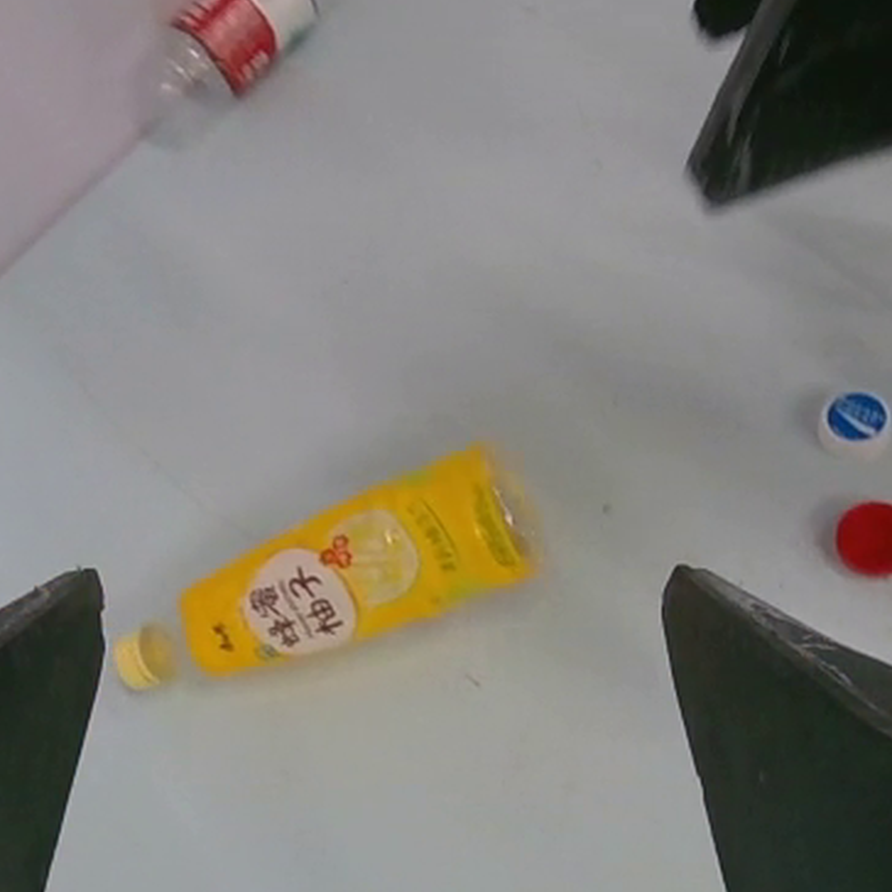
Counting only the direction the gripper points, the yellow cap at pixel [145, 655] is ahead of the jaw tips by 15.4 centimetres.
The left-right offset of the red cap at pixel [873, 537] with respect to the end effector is 20.7 centimetres to the right.
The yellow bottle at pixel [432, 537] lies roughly 26.7 centimetres from the fingertips.
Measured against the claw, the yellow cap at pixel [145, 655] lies left.
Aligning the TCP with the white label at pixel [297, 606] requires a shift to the left.
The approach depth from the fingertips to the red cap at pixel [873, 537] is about 15.8 centimetres.
